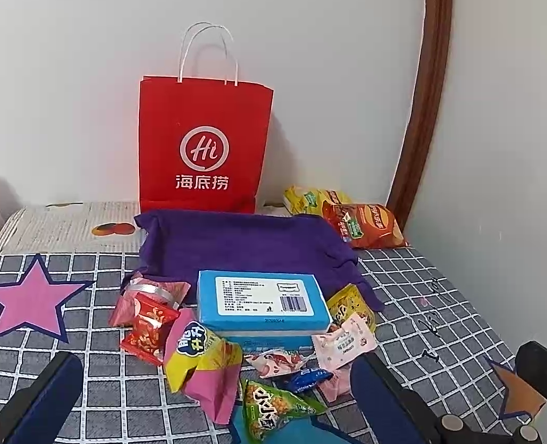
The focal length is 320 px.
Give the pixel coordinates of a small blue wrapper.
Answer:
(307, 378)

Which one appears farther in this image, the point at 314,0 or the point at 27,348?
the point at 314,0

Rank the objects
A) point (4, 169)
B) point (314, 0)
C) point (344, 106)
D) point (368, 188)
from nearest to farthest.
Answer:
point (4, 169) < point (314, 0) < point (344, 106) < point (368, 188)

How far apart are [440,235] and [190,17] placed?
0.78m

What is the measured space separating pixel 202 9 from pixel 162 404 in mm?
657

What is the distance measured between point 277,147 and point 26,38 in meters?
0.60

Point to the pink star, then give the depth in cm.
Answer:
(30, 305), 33.2 cm

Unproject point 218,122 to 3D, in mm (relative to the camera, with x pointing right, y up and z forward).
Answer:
(-89, 170, 524)

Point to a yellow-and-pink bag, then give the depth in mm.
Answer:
[205, 362], 277 mm

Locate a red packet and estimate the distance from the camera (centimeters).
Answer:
(150, 334), 31.9 centimeters

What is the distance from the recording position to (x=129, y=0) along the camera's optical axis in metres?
0.46

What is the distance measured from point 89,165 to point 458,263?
90.0 centimetres

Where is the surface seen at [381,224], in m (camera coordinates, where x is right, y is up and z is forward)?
(0.236, -0.001, 0.672)

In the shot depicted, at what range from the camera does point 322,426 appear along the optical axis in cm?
28.7

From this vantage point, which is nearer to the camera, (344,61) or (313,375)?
(313,375)

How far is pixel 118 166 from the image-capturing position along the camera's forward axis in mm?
610

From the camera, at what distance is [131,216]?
0.59 m

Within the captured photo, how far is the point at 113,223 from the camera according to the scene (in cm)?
55.8

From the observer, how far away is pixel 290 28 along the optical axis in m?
0.60

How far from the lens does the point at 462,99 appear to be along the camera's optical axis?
68.7cm

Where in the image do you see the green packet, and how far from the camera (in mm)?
(273,409), 257 mm

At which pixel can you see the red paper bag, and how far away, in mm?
(205, 148), 541 mm

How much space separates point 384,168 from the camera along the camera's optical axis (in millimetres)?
871
